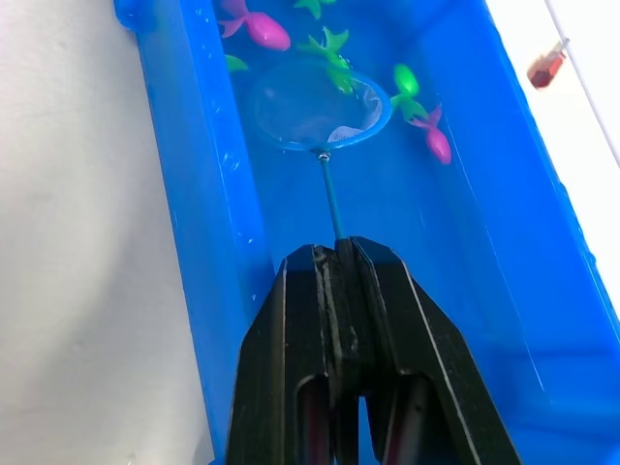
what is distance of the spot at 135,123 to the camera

Approx. 16.9 centimeters

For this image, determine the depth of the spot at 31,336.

Approx. 12.8 centimeters

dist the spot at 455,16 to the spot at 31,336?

Approx. 26.4 centimeters

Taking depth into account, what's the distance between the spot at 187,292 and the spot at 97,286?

Approx. 3.3 centimeters

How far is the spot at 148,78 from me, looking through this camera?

Approx. 16.6 centimeters

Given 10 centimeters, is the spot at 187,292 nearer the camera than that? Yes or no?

No

